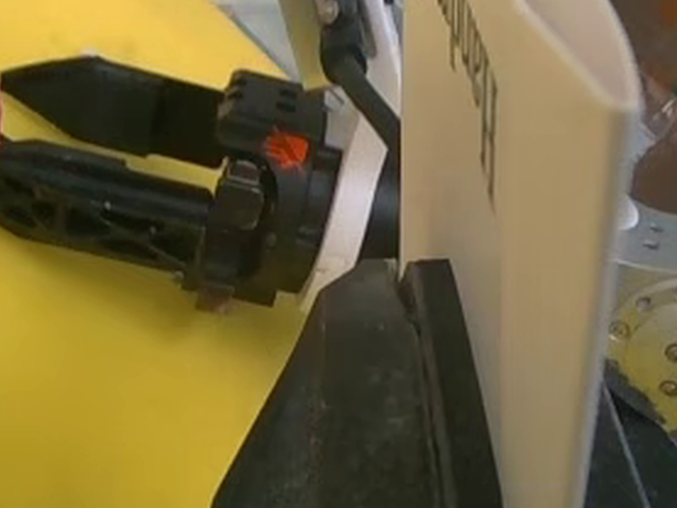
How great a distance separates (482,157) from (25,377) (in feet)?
0.609

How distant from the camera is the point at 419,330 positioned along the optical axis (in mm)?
74

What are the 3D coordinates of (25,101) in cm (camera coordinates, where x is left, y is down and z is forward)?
(9.8, -4.8, 30.0)

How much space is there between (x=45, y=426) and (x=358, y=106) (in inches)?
4.11

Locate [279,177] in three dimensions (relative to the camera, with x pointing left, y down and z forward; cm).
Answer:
(1.5, -2.0, 25.4)

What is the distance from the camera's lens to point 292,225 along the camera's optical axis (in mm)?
254

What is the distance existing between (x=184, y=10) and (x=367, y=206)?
9.17 inches

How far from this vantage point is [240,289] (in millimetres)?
267

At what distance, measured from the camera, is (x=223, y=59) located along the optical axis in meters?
0.431

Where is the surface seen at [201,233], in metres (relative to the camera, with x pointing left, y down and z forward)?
(0.036, -0.005, 0.257)

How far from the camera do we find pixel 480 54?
0.070 m

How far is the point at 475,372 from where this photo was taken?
6.8 cm

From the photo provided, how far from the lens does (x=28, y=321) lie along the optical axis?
24.1 cm

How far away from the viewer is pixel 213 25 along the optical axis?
1.482 feet

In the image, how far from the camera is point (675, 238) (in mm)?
276
